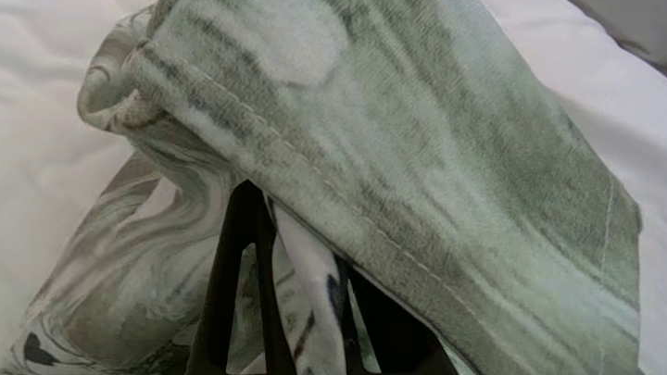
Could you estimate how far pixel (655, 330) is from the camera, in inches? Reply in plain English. Looking through the camera, pixel (655, 330) is about 17.3 inches away.
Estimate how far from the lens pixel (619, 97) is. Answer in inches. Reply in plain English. Pixel (619, 97) is at a depth of 20.4 inches.
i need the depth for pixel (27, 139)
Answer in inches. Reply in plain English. The z-distance from the camera to pixel (27, 139) is 13.3 inches.
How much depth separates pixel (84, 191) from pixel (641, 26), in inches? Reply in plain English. Along the depth axis, pixel (641, 26) lies beyond pixel (84, 191) by 24.4 inches.
